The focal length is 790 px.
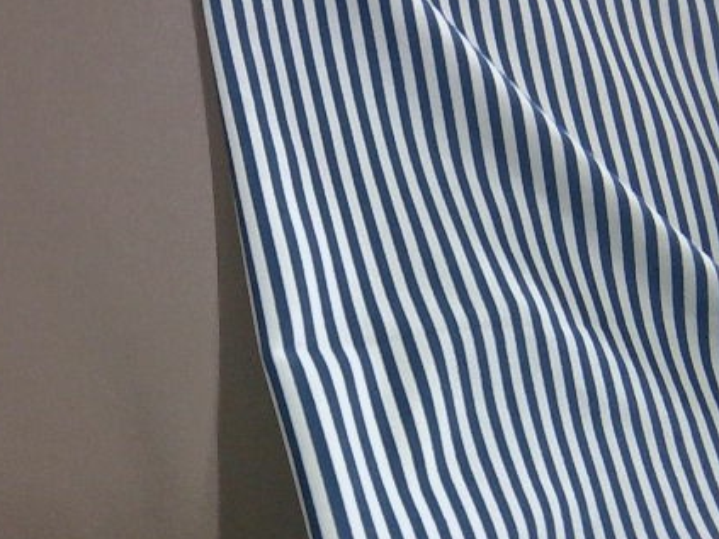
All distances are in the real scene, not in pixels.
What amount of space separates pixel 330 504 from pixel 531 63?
0.154 metres

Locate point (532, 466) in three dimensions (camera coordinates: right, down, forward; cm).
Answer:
(4.9, 5.5, 22.3)

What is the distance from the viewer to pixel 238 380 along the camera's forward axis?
20.5 cm

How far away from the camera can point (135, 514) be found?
0.618 feet

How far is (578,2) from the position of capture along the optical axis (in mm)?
273

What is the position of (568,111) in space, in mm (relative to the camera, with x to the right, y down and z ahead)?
(66, -50, 259)

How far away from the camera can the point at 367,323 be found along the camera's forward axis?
8.48 inches

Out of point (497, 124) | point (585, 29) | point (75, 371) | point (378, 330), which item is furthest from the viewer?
point (585, 29)

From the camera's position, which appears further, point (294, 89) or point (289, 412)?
point (294, 89)

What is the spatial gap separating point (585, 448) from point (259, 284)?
0.106 metres

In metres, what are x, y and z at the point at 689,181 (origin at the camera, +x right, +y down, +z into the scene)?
(0.107, -0.028, 0.268)

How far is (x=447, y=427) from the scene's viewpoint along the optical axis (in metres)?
0.215

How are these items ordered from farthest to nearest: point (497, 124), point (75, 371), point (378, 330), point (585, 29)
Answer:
point (585, 29), point (497, 124), point (378, 330), point (75, 371)

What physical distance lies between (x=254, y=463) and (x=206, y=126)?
94mm

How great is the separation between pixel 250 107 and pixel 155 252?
5.0 centimetres

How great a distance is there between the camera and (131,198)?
0.211m

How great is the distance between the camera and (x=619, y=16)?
27.6 cm

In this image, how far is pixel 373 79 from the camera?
0.779 feet

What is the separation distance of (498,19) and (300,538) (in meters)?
0.172

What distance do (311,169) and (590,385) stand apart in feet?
0.337

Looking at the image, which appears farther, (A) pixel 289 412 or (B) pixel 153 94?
(B) pixel 153 94

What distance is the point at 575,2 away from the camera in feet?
0.893

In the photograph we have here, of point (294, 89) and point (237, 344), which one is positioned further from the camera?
point (294, 89)
